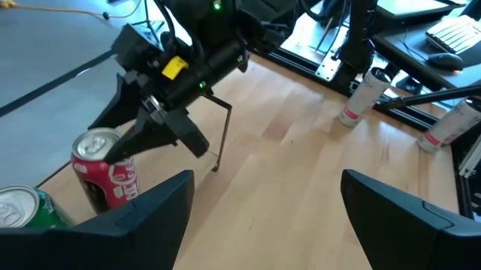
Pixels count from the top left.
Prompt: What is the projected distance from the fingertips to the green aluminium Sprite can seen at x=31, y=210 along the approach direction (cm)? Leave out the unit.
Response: 10.0

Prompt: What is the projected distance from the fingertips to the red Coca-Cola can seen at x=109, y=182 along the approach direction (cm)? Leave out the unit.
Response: 15.3

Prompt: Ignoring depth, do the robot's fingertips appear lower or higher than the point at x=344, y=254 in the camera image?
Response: higher

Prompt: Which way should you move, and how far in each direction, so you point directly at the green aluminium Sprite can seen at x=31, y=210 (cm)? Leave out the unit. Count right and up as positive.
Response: -21.8, -9.3

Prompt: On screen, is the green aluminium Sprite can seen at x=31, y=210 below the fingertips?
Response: yes

